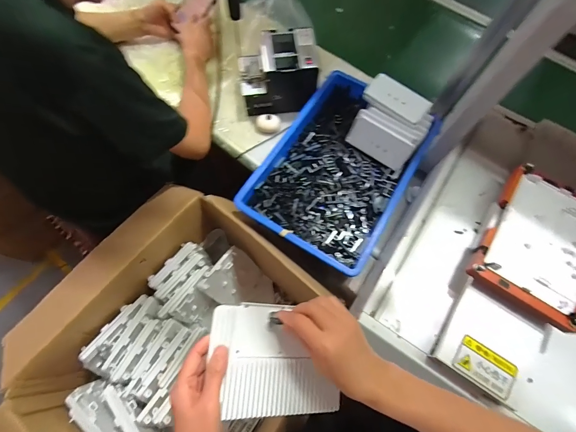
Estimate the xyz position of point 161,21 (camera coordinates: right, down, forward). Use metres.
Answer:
(-0.341, -0.525, 0.805)

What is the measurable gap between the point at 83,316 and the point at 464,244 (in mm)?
705

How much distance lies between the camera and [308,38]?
684 mm

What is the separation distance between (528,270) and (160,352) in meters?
0.673

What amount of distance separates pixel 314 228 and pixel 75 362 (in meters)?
0.540

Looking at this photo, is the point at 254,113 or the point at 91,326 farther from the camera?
the point at 254,113

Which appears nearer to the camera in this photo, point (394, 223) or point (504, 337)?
point (504, 337)

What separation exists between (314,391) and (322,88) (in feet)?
2.076

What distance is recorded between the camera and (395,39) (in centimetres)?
87.8

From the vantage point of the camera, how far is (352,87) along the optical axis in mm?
721

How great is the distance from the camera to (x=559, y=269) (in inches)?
17.50

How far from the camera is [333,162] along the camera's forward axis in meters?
0.697

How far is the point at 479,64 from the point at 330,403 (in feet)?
2.150

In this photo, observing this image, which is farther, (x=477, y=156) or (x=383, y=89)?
(x=383, y=89)

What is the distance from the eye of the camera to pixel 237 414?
0.355 m

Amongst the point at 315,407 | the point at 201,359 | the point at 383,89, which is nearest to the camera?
the point at 201,359

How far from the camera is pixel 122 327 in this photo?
61.7 cm

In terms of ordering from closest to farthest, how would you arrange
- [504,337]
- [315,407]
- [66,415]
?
1. [315,407]
2. [504,337]
3. [66,415]

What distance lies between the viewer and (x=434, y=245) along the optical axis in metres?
0.526

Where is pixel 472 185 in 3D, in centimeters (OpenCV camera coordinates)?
(33.8, -5.5, 54.6)

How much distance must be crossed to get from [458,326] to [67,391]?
70.4cm

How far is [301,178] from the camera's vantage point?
0.686 metres

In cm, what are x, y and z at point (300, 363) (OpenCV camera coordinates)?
(1.7, 19.8, 40.0)
